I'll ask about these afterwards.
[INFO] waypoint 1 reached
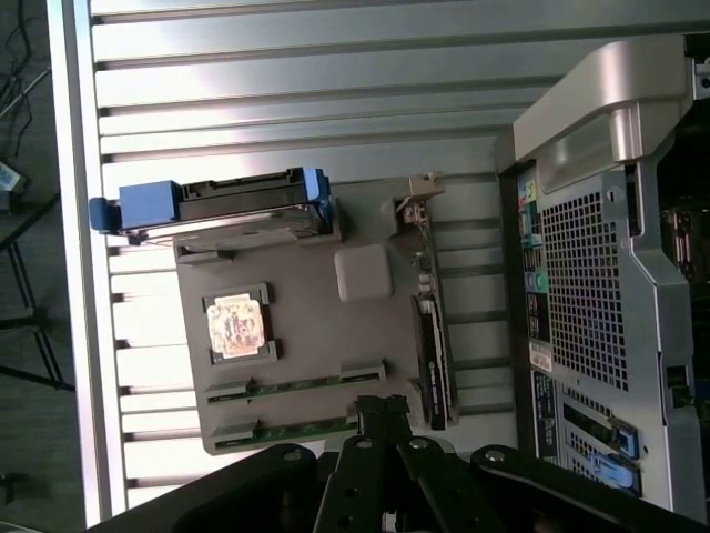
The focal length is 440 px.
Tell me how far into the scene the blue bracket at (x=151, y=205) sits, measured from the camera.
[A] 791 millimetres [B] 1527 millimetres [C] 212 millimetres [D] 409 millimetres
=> C
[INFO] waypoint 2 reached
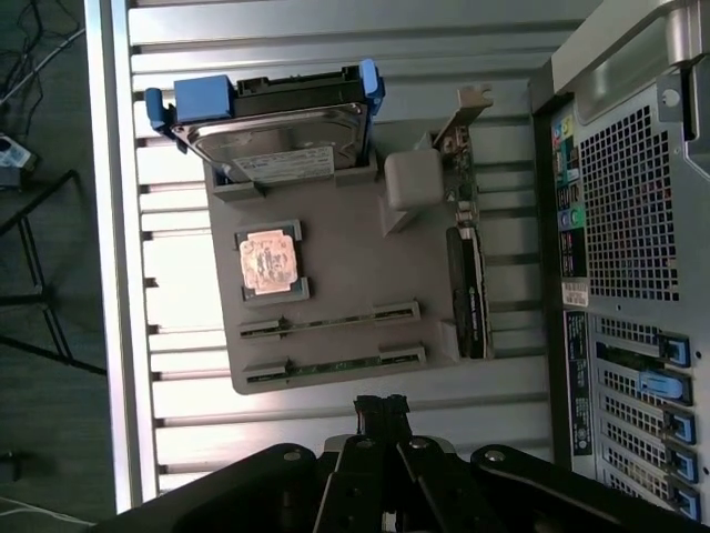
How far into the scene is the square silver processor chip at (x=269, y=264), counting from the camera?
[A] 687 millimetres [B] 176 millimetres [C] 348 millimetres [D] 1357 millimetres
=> C
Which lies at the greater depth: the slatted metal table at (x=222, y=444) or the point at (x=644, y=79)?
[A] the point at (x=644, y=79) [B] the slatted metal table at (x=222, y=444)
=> B
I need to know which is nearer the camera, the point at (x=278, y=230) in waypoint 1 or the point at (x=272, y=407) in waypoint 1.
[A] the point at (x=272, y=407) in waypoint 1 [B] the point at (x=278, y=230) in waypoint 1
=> B
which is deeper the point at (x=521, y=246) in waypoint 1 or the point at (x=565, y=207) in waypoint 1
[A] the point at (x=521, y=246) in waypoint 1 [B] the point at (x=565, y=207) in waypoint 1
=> A
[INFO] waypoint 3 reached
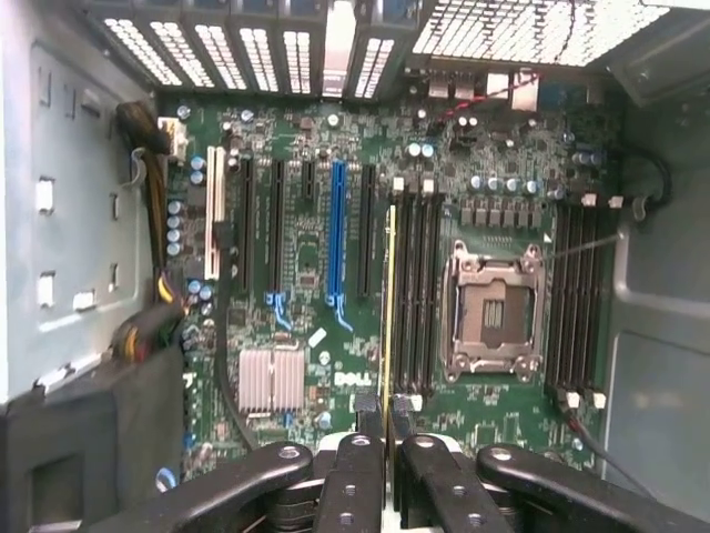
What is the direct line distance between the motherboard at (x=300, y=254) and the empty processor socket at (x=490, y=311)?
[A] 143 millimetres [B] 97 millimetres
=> A
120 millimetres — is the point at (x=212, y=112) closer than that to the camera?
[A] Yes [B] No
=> B
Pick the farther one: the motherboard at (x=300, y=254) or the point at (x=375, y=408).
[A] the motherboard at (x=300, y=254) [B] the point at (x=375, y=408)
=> A
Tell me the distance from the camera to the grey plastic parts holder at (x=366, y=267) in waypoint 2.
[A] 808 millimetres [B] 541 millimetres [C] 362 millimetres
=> C
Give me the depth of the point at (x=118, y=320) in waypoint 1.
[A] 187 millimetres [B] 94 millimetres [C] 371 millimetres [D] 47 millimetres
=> C
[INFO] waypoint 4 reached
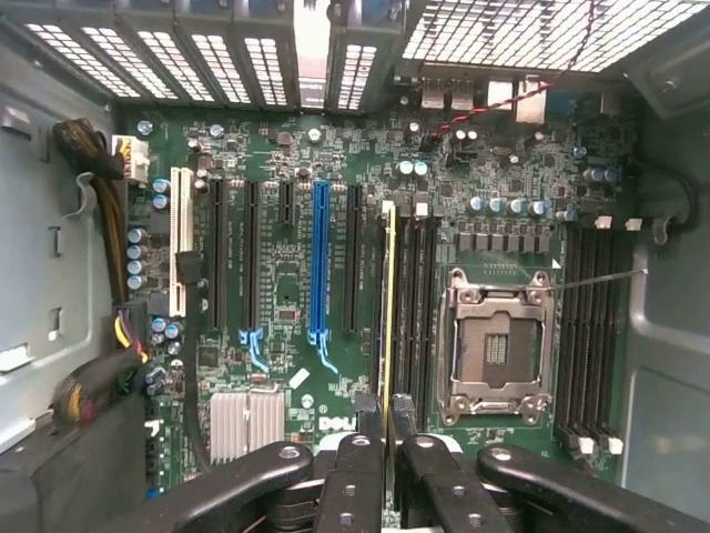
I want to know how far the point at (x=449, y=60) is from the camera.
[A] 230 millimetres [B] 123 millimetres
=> A
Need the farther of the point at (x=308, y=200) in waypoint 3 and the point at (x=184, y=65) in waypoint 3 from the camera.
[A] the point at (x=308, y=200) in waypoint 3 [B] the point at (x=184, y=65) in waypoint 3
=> A
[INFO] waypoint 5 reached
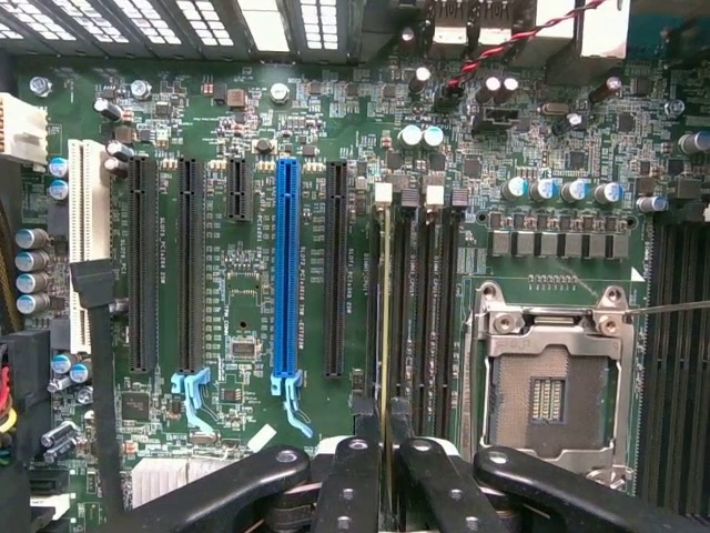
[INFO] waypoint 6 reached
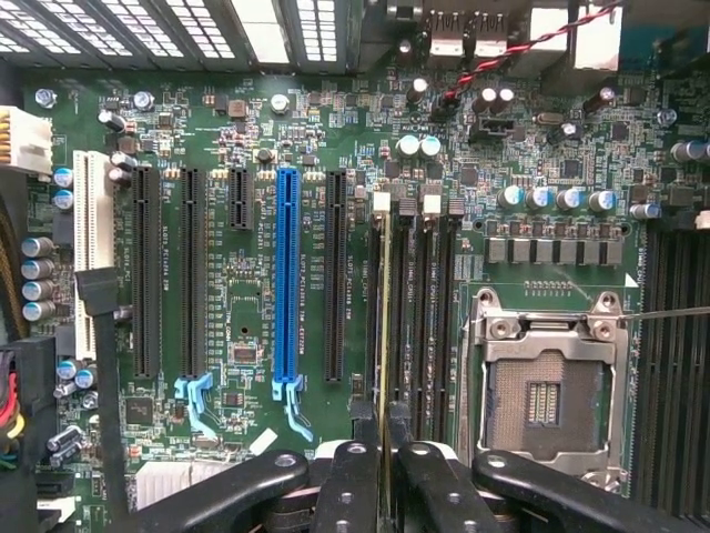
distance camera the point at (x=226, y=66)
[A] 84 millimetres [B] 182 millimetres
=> B
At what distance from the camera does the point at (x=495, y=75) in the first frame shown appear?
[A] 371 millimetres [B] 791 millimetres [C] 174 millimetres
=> A
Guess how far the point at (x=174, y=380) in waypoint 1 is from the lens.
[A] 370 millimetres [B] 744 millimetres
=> A
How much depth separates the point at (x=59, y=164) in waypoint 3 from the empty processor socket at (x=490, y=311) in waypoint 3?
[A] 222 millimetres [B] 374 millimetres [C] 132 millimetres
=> C
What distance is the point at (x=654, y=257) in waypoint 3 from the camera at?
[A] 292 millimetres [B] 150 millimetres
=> A
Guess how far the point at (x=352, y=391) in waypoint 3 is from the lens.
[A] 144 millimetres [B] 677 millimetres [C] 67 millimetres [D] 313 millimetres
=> D
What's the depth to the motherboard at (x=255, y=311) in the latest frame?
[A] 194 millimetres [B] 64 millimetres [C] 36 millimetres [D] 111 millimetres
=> A
